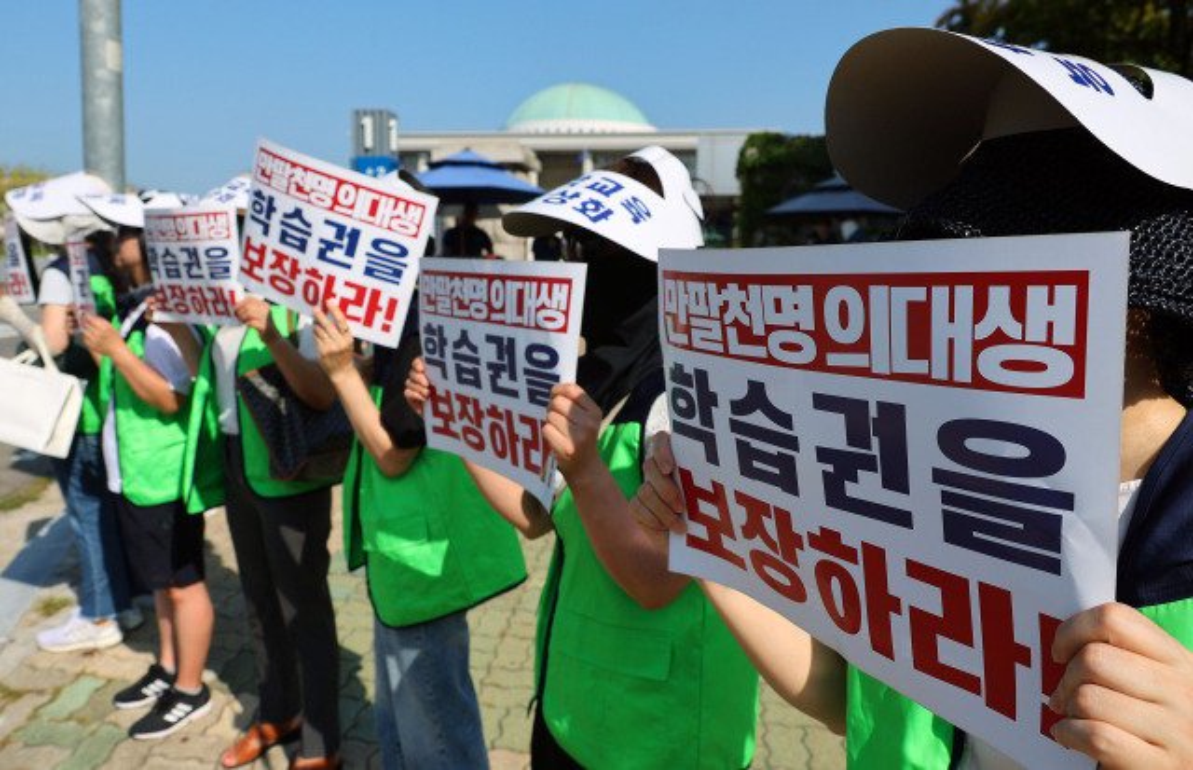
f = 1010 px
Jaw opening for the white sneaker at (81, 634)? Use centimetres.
About 11.9 cm across.

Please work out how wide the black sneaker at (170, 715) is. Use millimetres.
Around 92 mm, I'd say.

